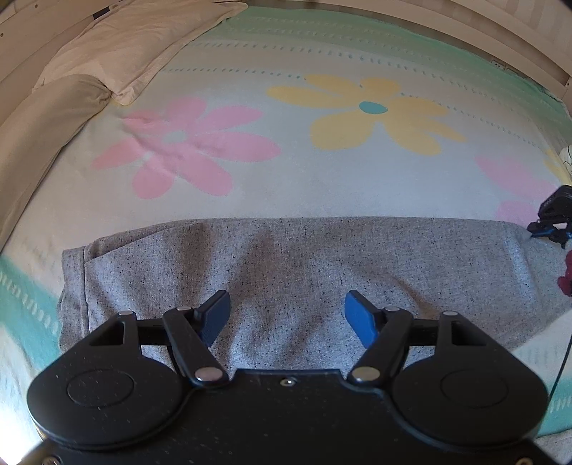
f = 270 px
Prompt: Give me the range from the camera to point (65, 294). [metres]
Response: Point (65, 294) sits about 0.214 m away.

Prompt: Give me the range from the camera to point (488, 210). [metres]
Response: Point (488, 210) sits about 0.326 m away.

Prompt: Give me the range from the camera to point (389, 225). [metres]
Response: Point (389, 225) sits about 0.274 m away.

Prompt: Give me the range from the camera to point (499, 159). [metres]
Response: Point (499, 159) sits about 0.396 m away.

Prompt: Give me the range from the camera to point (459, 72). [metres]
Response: Point (459, 72) sits about 0.605 m away.

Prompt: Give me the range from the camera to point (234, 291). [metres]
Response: Point (234, 291) sits about 0.222 m away.

